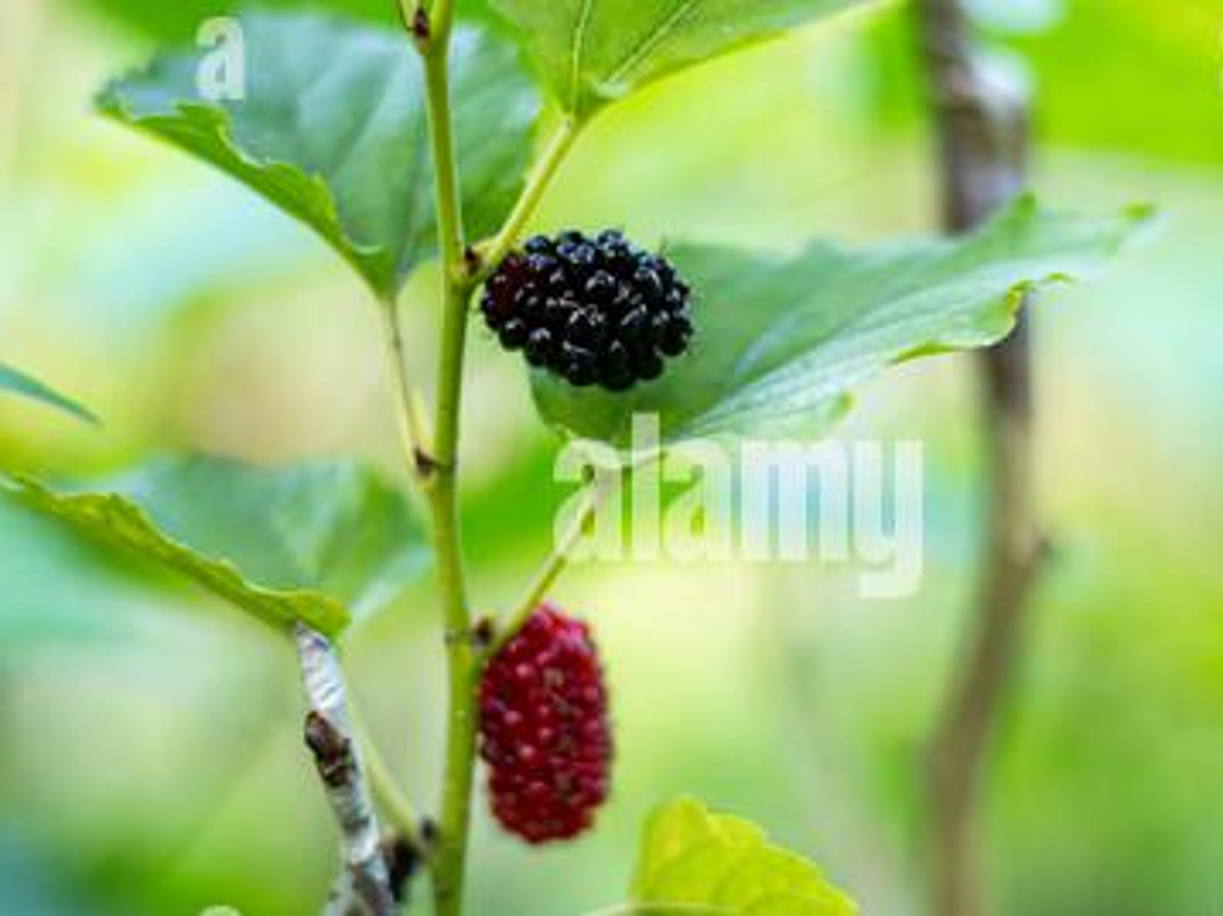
What's the z-distance of the serrated leaf near 835,322 from the camera?
12.6 in

the depth at the ripening mulberry near 544,729?
12.3 in

From where the camera sits, does point 275,56 lie nearer than the green stem near 449,493? Yes or no?
no

Where along the depth axis is the thin twig near 356,822, counting from the camera?
11.2 in

